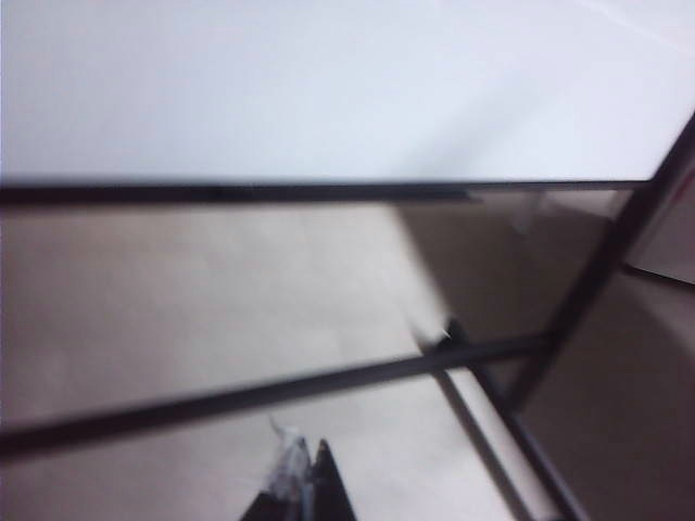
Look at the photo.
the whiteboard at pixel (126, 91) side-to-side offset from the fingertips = left: 0.18 m
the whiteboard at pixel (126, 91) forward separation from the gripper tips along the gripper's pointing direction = 0.36 m
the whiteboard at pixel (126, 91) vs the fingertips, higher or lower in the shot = higher
